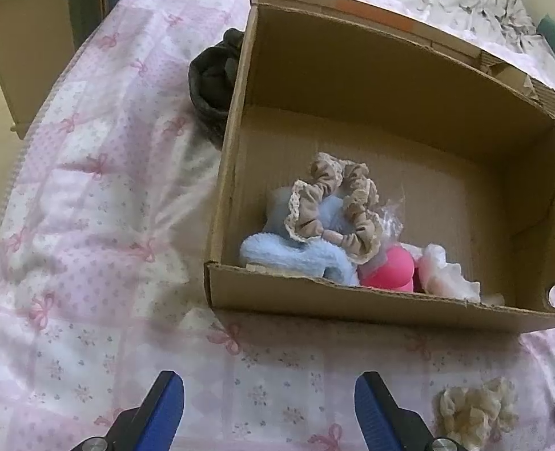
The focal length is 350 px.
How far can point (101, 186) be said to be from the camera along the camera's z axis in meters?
0.250

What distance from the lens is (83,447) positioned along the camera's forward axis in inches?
2.43

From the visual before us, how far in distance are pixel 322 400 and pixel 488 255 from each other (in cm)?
20.8

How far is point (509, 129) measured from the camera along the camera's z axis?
268 mm

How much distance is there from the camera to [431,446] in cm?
6.5

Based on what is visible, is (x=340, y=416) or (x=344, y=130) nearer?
(x=340, y=416)

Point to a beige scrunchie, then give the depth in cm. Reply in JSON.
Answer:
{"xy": [339, 208], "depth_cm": 21.6}

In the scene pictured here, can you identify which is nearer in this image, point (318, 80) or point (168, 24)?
point (318, 80)

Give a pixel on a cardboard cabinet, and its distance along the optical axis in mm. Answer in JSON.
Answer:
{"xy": [28, 45], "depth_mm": 584}

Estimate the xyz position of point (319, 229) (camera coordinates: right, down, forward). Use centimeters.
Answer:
(2.3, 0.2, 19.7)

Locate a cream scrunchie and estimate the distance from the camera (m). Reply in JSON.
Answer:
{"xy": [479, 410], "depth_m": 0.170}

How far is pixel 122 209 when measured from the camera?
24.7cm

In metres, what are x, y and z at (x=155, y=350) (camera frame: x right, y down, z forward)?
(-0.070, 0.069, 0.183)

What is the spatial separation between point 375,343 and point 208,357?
10.8cm

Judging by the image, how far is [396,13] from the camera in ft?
1.157

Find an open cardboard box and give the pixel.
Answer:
(387, 305)

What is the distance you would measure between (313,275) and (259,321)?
0.051m

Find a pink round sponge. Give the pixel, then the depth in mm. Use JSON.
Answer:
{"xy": [390, 270], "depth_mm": 216}

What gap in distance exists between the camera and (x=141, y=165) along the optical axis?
27.3 cm

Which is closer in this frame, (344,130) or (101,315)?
(101,315)

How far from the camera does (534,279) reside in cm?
25.6

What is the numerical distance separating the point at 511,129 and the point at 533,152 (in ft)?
0.120
